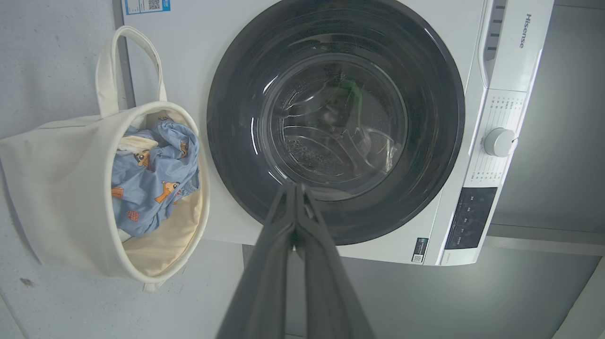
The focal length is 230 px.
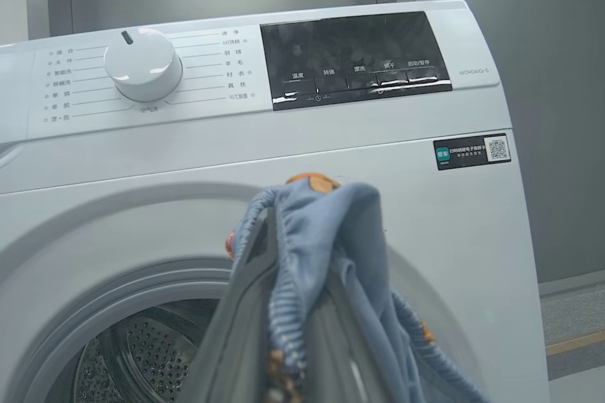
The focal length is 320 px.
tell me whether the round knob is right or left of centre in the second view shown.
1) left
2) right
1
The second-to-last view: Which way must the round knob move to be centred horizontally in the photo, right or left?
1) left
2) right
1
